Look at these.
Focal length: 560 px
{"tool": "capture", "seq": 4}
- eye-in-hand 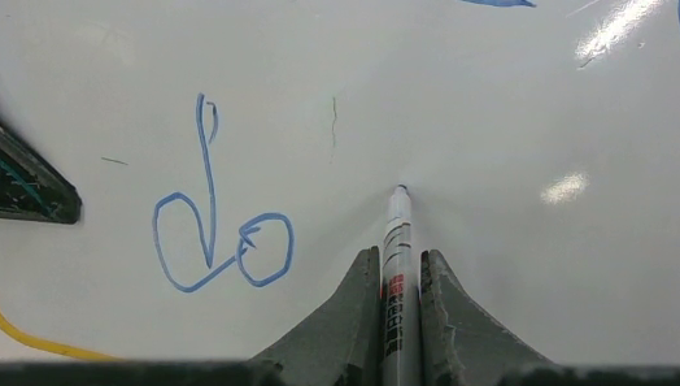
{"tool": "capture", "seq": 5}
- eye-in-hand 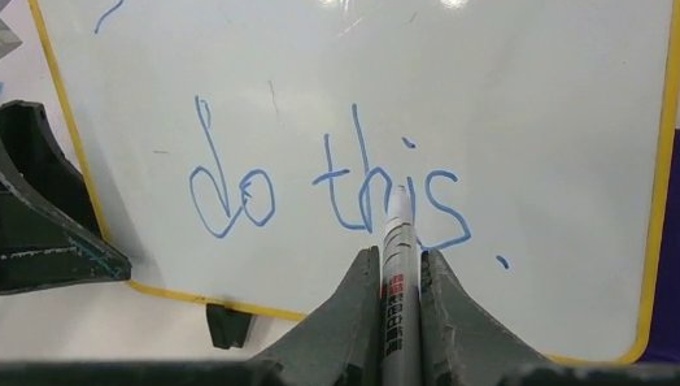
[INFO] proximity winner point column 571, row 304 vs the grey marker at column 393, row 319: grey marker at column 393, row 319
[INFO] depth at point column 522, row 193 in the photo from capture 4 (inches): 8.0
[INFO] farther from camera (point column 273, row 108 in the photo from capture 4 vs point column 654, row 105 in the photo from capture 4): point column 273, row 108 in the photo from capture 4
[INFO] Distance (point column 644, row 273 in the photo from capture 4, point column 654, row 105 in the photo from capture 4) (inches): 2.6
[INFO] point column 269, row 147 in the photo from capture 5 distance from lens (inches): 12.2
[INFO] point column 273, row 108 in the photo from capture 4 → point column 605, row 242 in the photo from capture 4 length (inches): 5.4
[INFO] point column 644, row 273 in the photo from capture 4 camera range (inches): 8.0
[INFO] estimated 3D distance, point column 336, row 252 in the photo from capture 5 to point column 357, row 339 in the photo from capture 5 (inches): 9.1
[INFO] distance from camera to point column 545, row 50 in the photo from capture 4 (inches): 7.2
